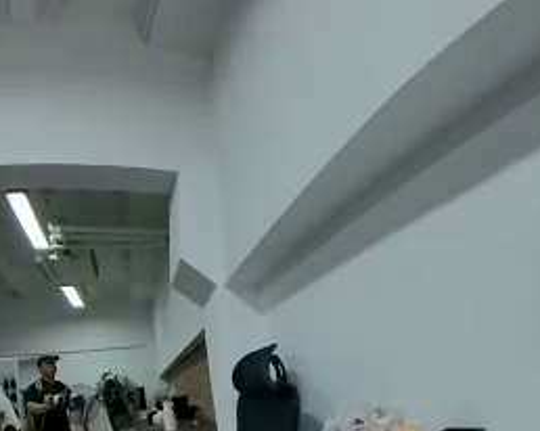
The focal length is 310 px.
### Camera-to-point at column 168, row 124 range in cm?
190 cm

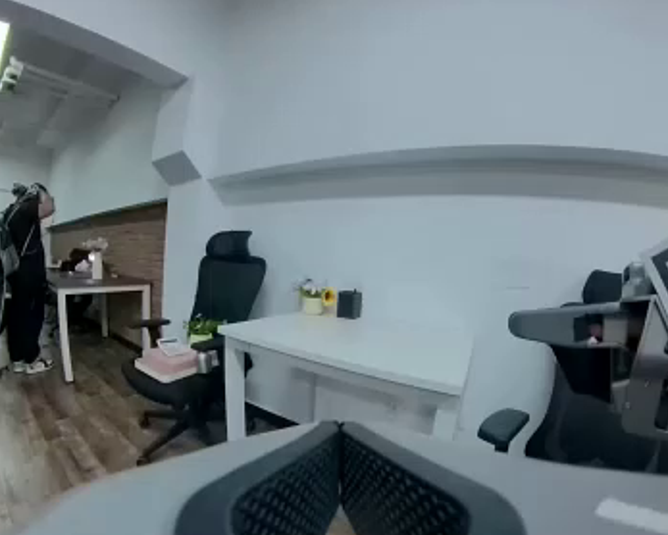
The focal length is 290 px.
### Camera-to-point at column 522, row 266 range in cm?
103 cm

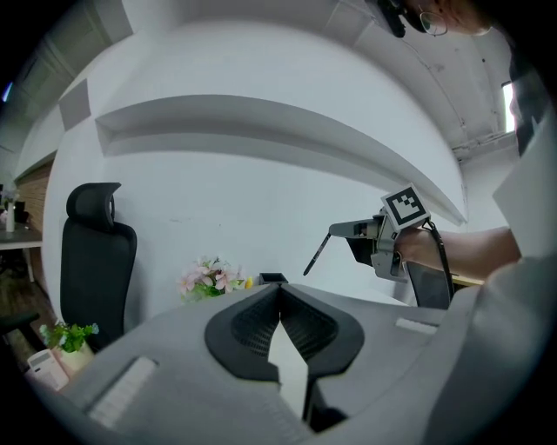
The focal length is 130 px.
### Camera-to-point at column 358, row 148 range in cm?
55 cm

